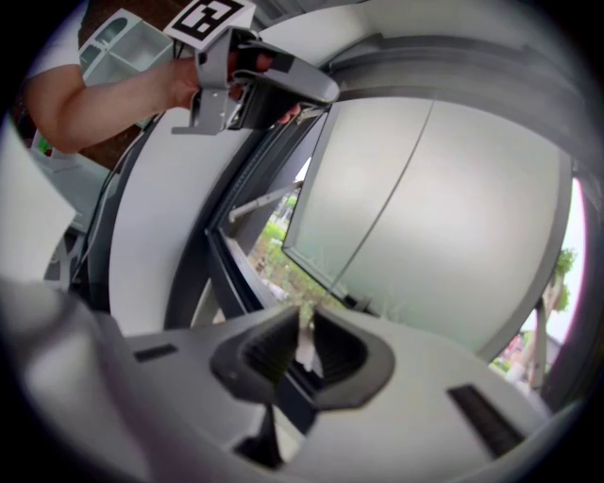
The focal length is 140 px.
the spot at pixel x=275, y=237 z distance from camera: 2.179 meters
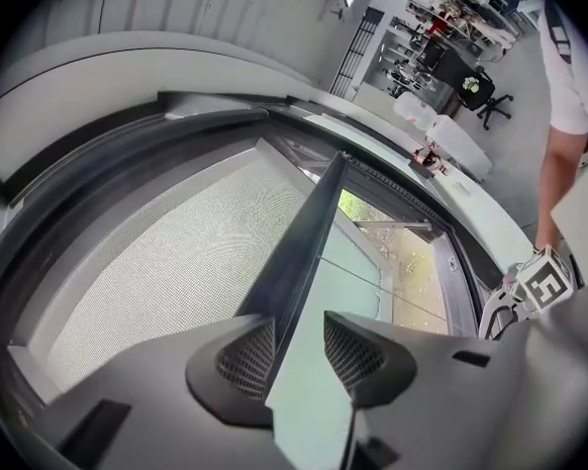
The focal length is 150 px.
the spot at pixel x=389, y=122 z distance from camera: 1.997 meters
